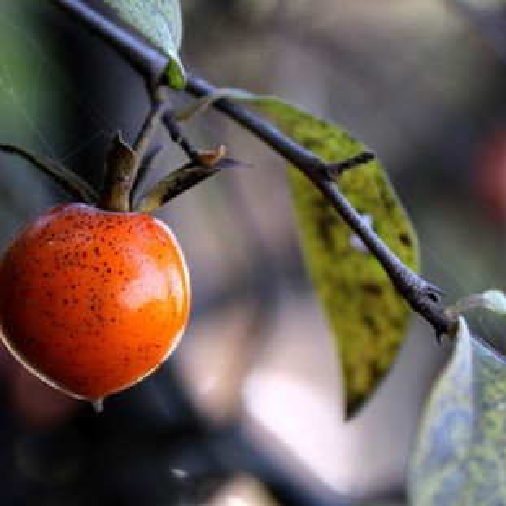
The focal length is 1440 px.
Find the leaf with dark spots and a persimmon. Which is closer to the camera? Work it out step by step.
Leaf with dark spots: at (344, 253), depth: about 21.0 cm
Persimmon: at (91, 298), depth: about 17.1 cm
Compare the depths: 17.1 < 21.0
Answer: persimmon
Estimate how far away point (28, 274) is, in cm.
17.1
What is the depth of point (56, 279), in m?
0.17
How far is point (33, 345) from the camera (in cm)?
17.2
